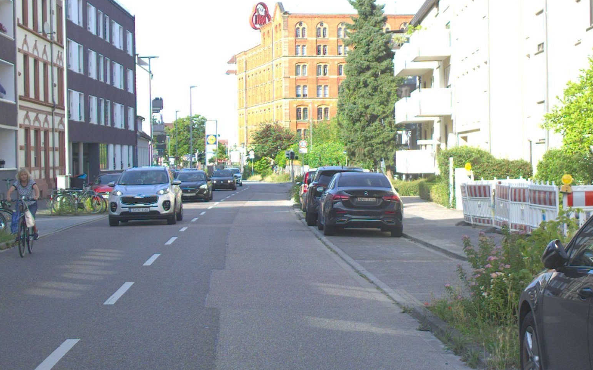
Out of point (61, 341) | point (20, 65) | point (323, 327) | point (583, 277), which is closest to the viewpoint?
point (583, 277)

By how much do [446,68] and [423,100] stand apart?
2.08 m

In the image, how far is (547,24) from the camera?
41712 millimetres

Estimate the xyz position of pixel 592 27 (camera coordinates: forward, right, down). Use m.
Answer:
(38.42, 8.57, -4.53)

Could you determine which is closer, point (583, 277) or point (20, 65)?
point (583, 277)

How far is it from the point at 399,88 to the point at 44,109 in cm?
2271

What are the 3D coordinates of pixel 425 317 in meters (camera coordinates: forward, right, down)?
(13.45, 1.31, 1.33)

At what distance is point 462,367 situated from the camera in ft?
33.6

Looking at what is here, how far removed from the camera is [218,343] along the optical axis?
1143 centimetres

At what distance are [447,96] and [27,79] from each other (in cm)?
1924

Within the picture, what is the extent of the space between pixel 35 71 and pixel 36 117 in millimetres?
2149

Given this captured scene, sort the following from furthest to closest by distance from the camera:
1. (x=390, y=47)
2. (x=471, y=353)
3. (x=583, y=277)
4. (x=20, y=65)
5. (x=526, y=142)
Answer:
(x=390, y=47) → (x=20, y=65) → (x=526, y=142) → (x=471, y=353) → (x=583, y=277)

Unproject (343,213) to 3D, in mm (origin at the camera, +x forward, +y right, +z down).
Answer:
(29244, 1044, 621)

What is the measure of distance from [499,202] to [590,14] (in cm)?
1115

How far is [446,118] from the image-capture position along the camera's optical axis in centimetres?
6926

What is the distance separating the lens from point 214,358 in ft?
34.7

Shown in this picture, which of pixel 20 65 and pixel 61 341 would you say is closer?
pixel 61 341

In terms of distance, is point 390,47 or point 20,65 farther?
point 390,47

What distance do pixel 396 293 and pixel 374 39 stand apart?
62.4 metres

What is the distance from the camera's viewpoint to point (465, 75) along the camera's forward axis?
60.3m

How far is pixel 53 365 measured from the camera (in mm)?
10218

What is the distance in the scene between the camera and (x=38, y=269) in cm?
2033

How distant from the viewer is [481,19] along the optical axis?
177ft
